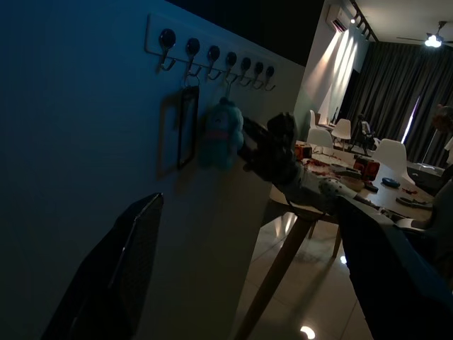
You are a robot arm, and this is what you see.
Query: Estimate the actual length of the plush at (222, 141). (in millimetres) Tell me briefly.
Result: around 102 millimetres
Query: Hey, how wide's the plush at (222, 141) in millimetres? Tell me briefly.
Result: 58 millimetres or so.
